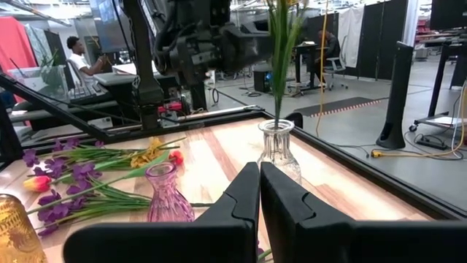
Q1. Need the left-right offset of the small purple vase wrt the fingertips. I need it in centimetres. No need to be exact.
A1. left 9

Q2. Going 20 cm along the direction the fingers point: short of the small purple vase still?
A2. No

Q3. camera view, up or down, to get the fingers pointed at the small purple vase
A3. down

